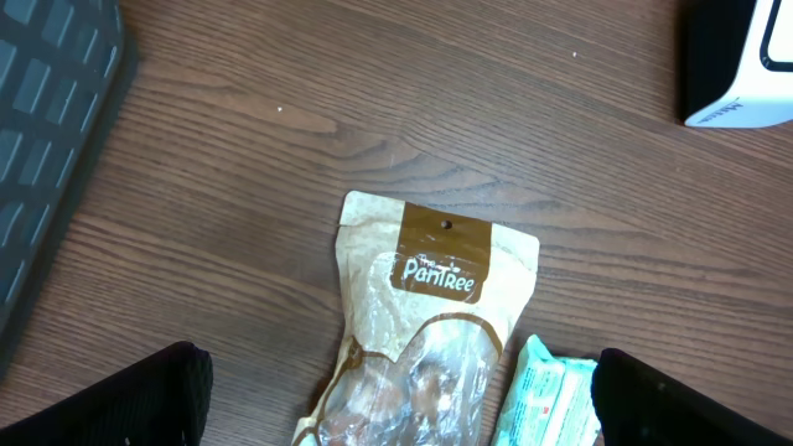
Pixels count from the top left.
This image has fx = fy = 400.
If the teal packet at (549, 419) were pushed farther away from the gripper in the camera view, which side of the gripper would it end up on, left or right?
right
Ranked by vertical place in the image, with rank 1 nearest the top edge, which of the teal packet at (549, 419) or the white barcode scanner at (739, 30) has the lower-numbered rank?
the white barcode scanner
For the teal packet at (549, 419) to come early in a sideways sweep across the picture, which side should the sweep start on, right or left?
right
